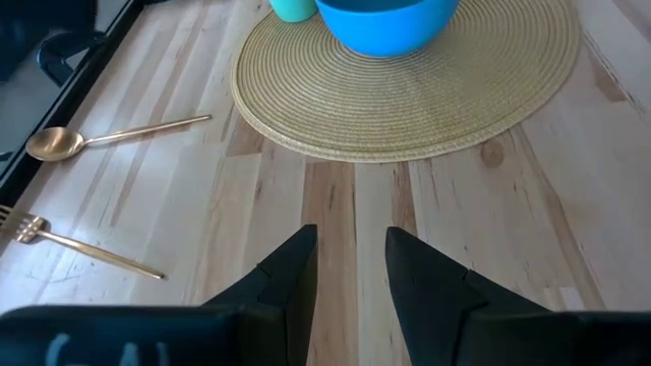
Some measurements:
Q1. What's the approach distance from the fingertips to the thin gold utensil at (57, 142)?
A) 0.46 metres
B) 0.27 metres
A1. B

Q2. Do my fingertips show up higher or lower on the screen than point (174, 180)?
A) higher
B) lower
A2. B

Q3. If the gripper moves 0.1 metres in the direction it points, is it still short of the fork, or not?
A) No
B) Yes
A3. B

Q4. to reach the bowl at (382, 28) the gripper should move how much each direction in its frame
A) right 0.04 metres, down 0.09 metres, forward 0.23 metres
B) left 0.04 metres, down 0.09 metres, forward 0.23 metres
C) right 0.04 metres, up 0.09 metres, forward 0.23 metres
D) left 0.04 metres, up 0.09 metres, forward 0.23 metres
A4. C

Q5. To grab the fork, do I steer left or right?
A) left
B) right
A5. A

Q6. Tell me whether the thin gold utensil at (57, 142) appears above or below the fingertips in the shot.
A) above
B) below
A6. A

